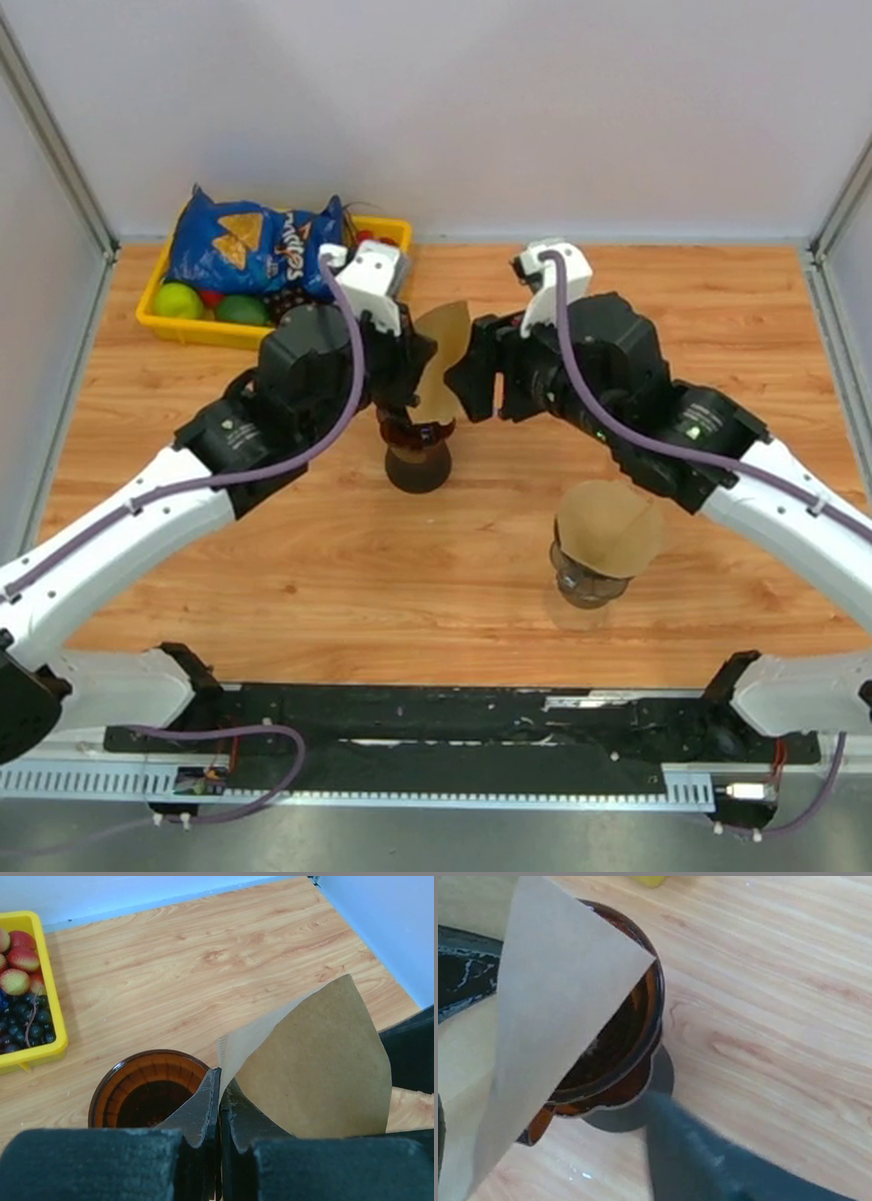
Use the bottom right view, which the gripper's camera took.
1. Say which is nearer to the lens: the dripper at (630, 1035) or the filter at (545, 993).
filter
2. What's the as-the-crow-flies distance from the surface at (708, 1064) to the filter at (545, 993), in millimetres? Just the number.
331
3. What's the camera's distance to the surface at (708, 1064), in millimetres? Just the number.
458
